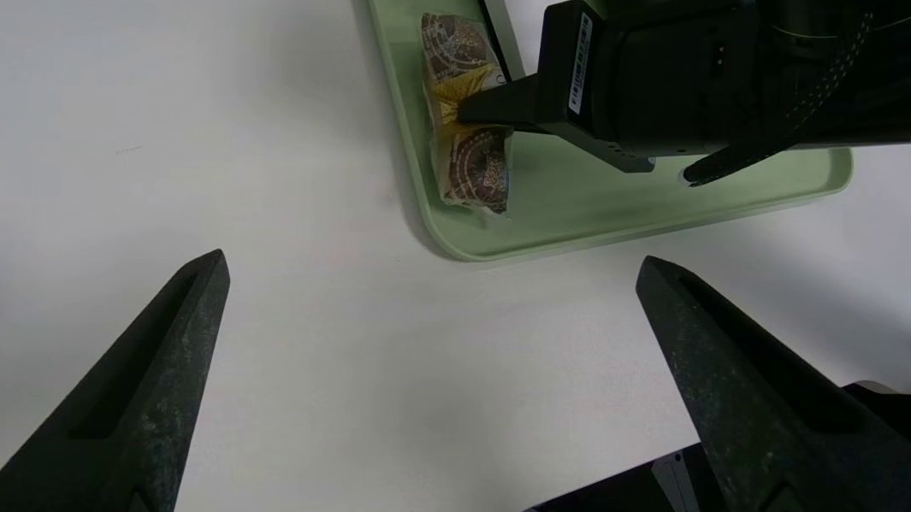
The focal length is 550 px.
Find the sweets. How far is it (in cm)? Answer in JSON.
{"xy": [479, 160], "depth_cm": 30.0}
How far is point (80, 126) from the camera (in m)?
0.27
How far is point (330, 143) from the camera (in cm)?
31.3
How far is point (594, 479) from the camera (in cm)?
32.9
